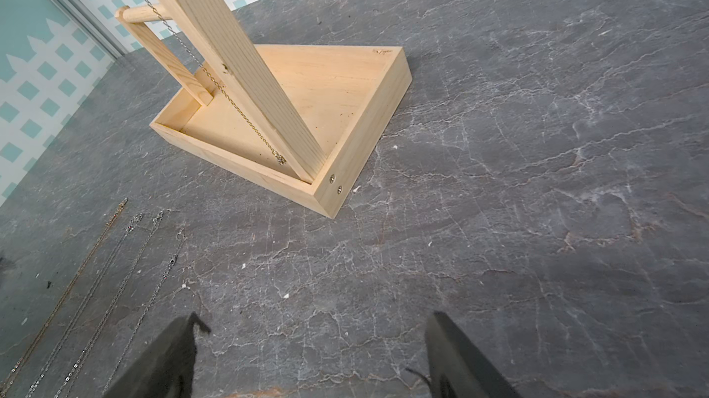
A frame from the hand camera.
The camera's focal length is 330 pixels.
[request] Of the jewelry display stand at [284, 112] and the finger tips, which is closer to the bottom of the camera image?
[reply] the finger tips
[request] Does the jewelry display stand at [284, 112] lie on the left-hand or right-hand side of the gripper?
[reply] left
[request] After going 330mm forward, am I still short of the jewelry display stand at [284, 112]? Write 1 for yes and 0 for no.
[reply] 0
